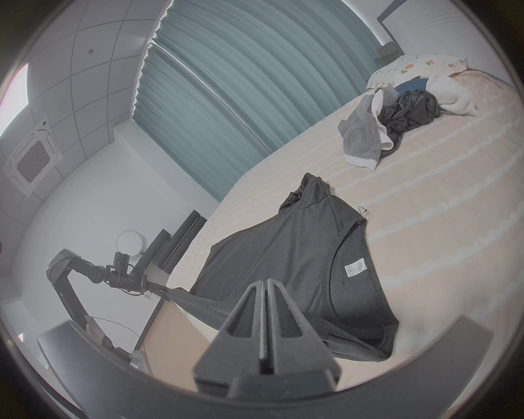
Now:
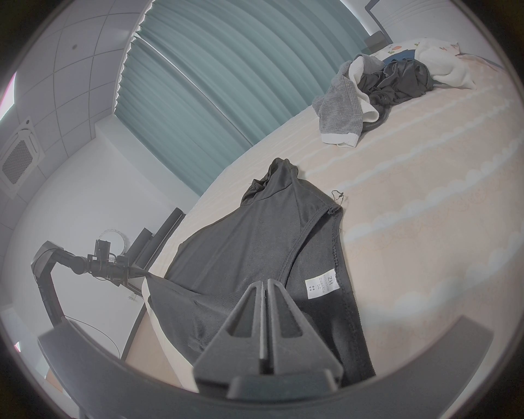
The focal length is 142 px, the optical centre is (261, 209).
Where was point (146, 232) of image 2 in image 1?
[165, 233]
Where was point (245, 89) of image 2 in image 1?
[263, 98]
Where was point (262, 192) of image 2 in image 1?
[298, 203]
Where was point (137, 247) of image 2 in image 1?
[155, 247]
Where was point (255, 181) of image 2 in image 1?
[291, 193]
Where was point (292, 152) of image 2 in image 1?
[319, 167]
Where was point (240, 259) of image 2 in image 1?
[289, 256]
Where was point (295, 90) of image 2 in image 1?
[312, 100]
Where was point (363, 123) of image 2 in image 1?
[381, 151]
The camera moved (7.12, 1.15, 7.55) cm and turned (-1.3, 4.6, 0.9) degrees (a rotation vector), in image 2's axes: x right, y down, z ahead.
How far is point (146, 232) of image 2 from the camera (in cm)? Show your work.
Same point in image 1: (165, 233)
Lens distortion: too large to triangulate
Estimated depth ≈ 189.7 cm
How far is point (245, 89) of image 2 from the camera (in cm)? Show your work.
Same point in image 1: (263, 98)
Lens distortion: too large to triangulate
Estimated depth ≈ 120.2 cm
